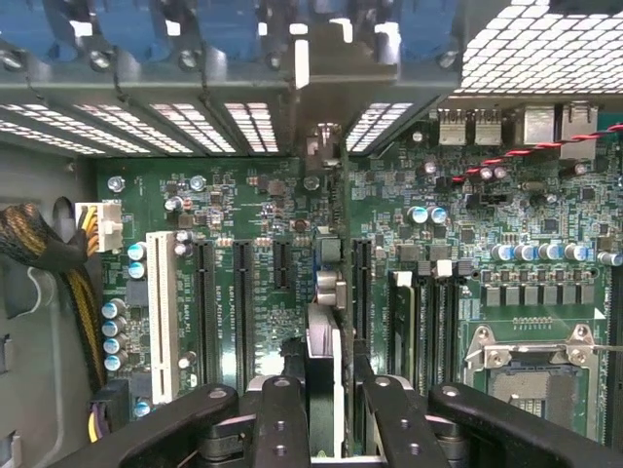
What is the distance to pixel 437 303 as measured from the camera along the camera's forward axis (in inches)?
7.88

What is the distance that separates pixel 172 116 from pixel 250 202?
8.4cm

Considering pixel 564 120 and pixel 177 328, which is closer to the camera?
pixel 564 120

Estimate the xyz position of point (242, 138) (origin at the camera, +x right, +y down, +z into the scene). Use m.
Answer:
(-0.027, -0.040, 0.153)

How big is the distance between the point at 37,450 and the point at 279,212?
148 millimetres

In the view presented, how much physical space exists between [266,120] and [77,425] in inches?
6.87

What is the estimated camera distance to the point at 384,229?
0.202 meters

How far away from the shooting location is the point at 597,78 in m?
0.146

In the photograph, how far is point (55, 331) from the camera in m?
0.172

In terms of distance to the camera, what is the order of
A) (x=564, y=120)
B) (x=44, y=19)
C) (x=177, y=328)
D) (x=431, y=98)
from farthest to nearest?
(x=177, y=328)
(x=564, y=120)
(x=431, y=98)
(x=44, y=19)

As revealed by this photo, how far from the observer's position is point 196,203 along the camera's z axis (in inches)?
7.76

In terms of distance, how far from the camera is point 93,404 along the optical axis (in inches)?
7.12

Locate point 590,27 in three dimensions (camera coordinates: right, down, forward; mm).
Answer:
(79, -59, 107)

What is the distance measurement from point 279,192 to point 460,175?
90 mm

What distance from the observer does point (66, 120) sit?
0.386 feet

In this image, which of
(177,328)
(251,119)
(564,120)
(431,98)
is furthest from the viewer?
(177,328)

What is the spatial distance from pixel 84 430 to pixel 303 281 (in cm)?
13.3

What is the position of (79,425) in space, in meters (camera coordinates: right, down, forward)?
(-0.114, 0.092, 0.187)

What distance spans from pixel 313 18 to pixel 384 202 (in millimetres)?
125

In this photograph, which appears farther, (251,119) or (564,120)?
(564,120)

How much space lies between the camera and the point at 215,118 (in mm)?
119

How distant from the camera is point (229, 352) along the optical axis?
20.1cm

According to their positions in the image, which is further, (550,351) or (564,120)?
(550,351)
